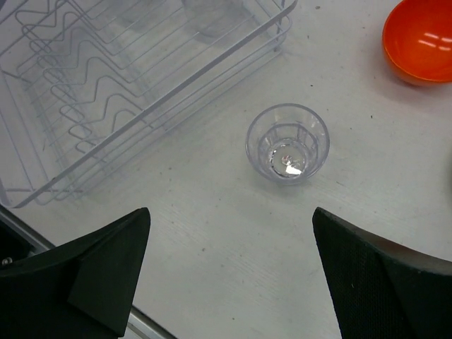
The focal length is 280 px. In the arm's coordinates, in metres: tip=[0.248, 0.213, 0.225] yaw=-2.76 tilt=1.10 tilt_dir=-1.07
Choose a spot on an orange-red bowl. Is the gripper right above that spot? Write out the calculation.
Orange-red bowl: at (418, 26)
Going straight down, the gripper lands at: (268, 222)
Offset right in the picture ≈ 0.185 m
Offset up in the picture ≈ 0.223 m
Picture right, in the arm's axes = (cos(yaw), sin(yaw)) = (cos(-2.76), sin(-2.76)) = (-0.928, -0.372)
Picture up, in the arm's axes = (-sin(yaw), cos(yaw)) = (0.372, -0.928)
Move = offset right · picture right + offset up · picture up = 0.185 · (-0.928, -0.372) + 0.223 · (0.372, -0.928) = (-0.089, -0.276) m
New position = tip + move = (0.248, 0.213) + (-0.089, -0.276) = (0.159, -0.063) m
Distance to move = √((-0.089)² + (-0.276)²) = 0.290 m
Lined up (within 0.02 m)? 0.290 ≥ 0.02, so no
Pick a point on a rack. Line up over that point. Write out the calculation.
Rack: at (101, 75)
Going straight down, the gripper lands at: (268, 222)
Offset right in the picture ≈ -0.265 m
Offset up in the picture ≈ 0.238 m
Picture right, in the arm's axes = (cos(yaw), sin(yaw)) = (cos(-2.76), sin(-2.76)) = (-0.928, -0.372)
Picture up, in the arm's axes = (-sin(yaw), cos(yaw)) = (0.372, -0.928)
Move = offset right · picture right + offset up · picture up = -0.265 · (-0.928, -0.372) + 0.238 · (0.372, -0.928) = (0.334, -0.122) m
New position = tip + move = (0.248, 0.213) + (0.334, -0.122) = (0.582, 0.091) m
Distance to move = √(0.334² + (-0.122)²) = 0.356 m
Lined up already (within 0.02 m)? 0.356 ≥ 0.02, so no
